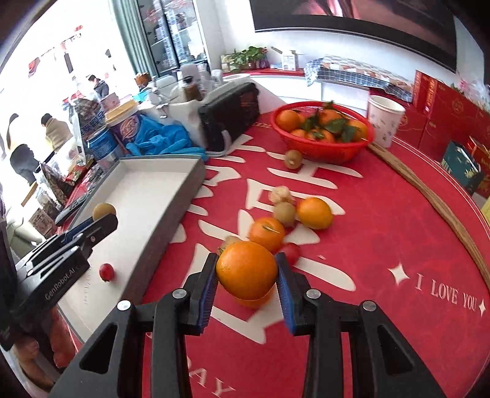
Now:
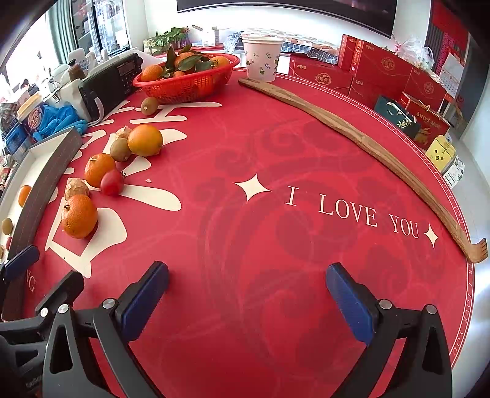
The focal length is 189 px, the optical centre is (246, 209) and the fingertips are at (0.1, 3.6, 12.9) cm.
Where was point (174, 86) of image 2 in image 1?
[327, 150]
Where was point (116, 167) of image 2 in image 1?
[285, 234]
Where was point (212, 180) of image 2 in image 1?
[373, 264]
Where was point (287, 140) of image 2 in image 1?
[415, 228]
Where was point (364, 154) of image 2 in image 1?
[457, 240]
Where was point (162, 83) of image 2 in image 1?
[317, 145]
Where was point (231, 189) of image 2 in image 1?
[386, 274]
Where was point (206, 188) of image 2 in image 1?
[370, 272]
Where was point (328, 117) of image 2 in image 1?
[437, 201]
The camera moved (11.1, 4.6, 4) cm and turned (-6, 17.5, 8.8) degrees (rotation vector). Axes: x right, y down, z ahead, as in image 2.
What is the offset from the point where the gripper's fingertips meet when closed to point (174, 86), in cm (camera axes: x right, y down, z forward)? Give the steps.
Same point in image 1: (327, 150)
Lens distortion: too large to triangulate
Estimated depth ≈ 19.0 cm
Right of the camera ≈ -9.2 cm
Down from the camera ≈ -15.6 cm
Offset = (right, down, depth) - fingertips = (-9.2, -15.6, 19.0) - (0.1, 3.6, 12.9) = (-9.3, -19.2, 6.1) cm
If I closed now, would that point be between the fingertips? no
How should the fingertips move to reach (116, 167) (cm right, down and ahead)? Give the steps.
Same point in image 1: (285, 234)
Lens distortion: too large to triangulate
Estimated depth ≈ 15.1 cm
Right of the camera ≈ -12.9 cm
Down from the camera ≈ -4.2 cm
Offset = (right, down, depth) - fingertips = (-12.9, -4.2, 15.1) - (0.1, 3.6, 12.9) = (-13.0, -7.8, 2.2) cm
If I closed now, would that point be between the fingertips? no
